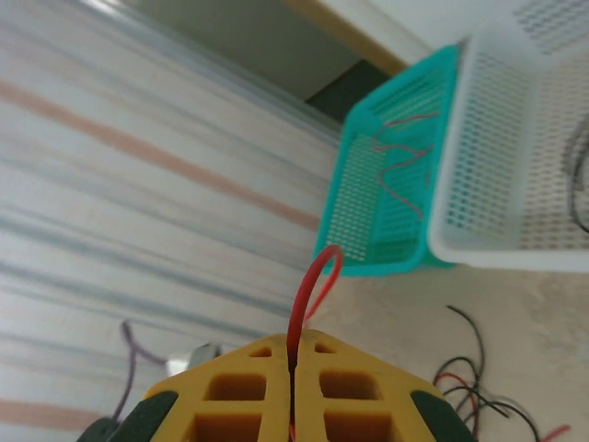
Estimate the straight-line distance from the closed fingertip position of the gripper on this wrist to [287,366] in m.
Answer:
0.02

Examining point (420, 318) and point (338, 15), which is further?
point (338, 15)

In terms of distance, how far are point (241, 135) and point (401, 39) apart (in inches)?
15.63

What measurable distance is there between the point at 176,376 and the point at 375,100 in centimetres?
68.9

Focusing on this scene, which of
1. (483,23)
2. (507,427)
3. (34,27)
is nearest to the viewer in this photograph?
(507,427)

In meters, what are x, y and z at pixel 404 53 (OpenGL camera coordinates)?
(0.230, 0.338, -0.738)

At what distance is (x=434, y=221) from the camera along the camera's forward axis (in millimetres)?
428

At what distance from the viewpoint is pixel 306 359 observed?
75mm

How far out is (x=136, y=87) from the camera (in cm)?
75.7

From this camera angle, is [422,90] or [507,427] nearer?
[507,427]

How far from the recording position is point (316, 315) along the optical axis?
77.1 cm

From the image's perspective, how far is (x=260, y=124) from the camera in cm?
87.6

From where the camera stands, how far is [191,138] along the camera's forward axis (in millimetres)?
802

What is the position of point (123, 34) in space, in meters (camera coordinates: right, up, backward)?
(-0.352, 0.385, -0.750)

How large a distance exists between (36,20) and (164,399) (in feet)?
2.88

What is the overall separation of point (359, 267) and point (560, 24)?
396mm

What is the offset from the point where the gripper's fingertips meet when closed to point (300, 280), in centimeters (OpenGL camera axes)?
(1.9, -11.8, -80.0)

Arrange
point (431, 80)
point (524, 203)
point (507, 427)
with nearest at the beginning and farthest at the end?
1. point (507, 427)
2. point (524, 203)
3. point (431, 80)

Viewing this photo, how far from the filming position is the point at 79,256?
2.266 feet

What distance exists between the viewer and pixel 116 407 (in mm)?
699

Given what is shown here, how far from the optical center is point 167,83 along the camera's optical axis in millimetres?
785

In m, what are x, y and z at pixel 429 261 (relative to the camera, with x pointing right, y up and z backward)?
(0.177, -0.054, -0.466)

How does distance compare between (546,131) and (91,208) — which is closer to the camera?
(546,131)

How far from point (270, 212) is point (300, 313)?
0.79 metres

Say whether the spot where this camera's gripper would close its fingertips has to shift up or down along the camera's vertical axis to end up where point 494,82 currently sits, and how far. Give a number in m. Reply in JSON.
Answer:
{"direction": "up", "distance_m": 0.215}

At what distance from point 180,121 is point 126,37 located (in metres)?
0.20

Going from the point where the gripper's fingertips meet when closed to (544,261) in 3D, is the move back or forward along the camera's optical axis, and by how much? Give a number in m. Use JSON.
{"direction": "forward", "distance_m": 0.210}
